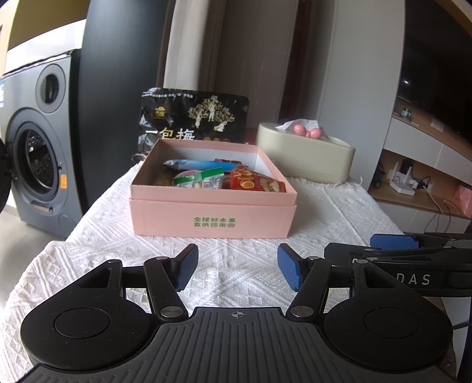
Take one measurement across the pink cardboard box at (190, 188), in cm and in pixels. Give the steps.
Real span ≈ 18.6 cm
Edges: (130, 186), (296, 193)
Span in pixels = √((296 - 130)² + (193 - 186)²) = 166 px
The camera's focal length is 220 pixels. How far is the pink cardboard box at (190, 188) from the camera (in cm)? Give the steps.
Distance = focal length · real span / span in pixels = 220 · 18.6 / 166 = 24.7 cm
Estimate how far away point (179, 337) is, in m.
0.048
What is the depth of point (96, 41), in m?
0.457
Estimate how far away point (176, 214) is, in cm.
23.9
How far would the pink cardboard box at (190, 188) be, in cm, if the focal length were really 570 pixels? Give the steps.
Distance = focal length · real span / span in pixels = 570 · 18.6 / 166 = 63.9 cm
